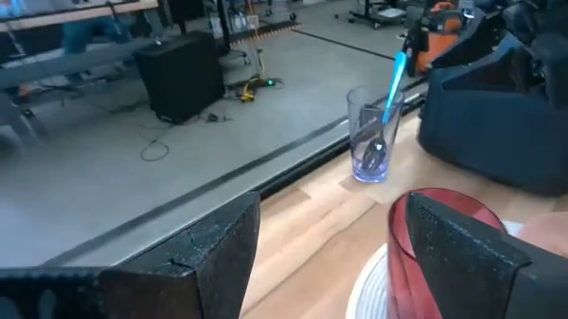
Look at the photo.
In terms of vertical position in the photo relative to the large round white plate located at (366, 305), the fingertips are further up.
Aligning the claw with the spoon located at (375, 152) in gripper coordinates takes 9.9cm to the right and 11.3cm down.
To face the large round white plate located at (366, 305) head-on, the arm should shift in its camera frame down.
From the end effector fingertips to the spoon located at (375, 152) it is 39.1cm.
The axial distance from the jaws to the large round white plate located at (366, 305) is 17.2cm.
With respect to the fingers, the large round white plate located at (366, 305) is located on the right.
